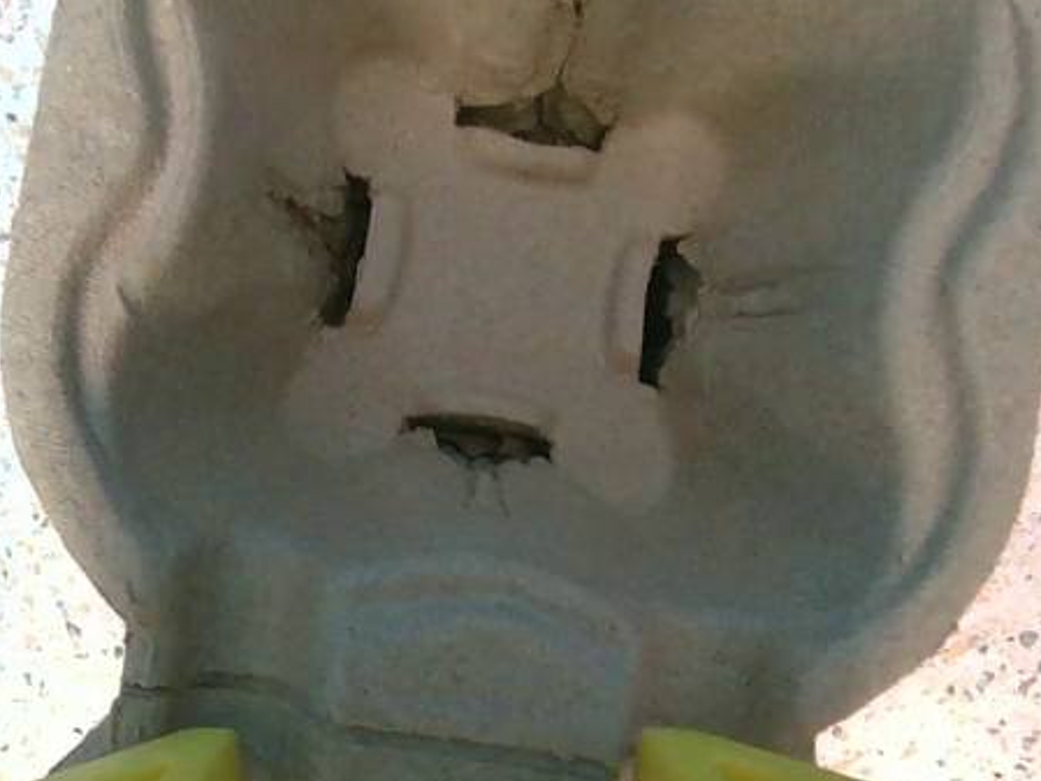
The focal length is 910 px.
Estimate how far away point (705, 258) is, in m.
0.12
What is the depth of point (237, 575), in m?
0.09
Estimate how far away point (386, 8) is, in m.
0.12
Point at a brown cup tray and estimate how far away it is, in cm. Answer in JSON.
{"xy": [536, 334], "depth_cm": 12.6}
